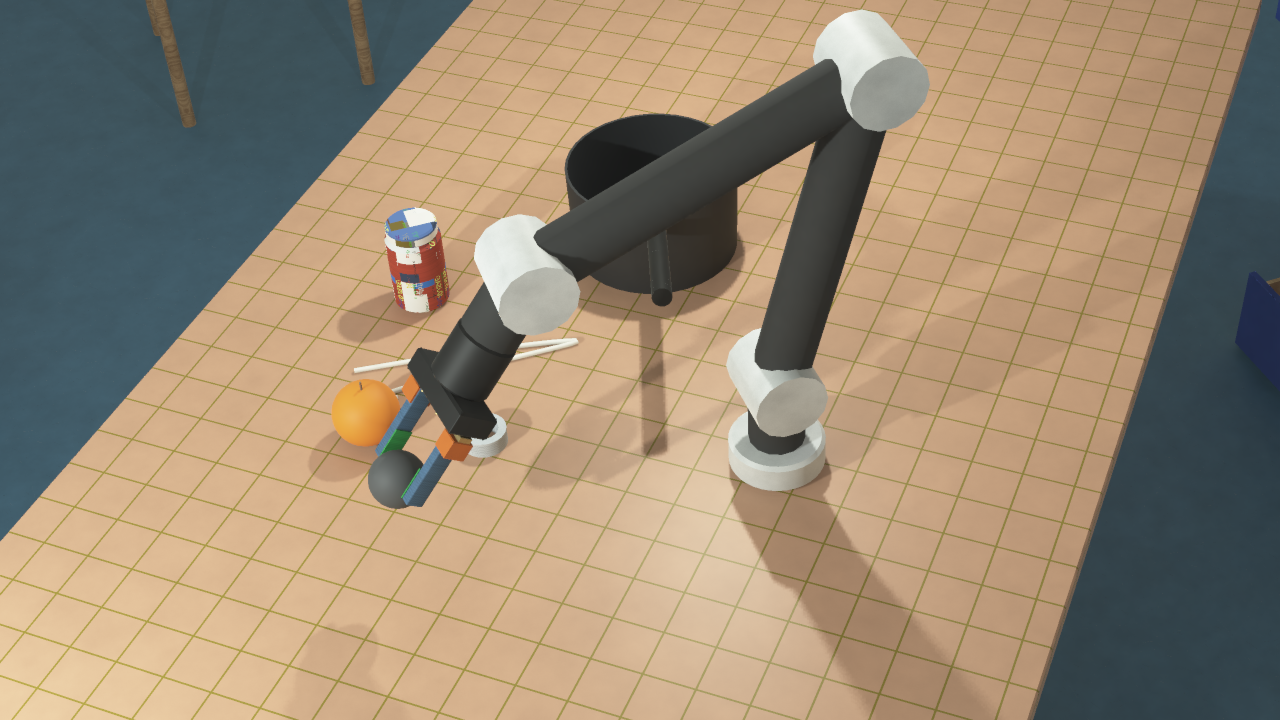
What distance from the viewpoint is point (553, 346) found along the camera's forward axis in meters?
2.142

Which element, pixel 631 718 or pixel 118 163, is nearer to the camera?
pixel 631 718

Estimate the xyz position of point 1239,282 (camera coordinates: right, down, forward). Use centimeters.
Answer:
(106.5, -13.8, 340.7)

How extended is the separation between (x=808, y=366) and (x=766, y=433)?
91 millimetres

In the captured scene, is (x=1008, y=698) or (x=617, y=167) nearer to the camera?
(x=1008, y=698)

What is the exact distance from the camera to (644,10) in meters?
2.670

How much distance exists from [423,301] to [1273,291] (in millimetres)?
1597

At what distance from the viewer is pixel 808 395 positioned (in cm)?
189.4

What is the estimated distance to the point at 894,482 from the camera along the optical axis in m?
1.966

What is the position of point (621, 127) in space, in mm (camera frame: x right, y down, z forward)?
(-22, -277, 2281)

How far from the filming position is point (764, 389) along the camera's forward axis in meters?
1.879

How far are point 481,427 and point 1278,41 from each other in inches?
107.89

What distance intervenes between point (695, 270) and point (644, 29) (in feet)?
1.835

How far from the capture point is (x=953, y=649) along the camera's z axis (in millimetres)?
1800

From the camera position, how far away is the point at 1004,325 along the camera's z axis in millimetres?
2138

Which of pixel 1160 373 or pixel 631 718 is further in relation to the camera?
pixel 1160 373

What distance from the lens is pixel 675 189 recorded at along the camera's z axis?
170.7cm
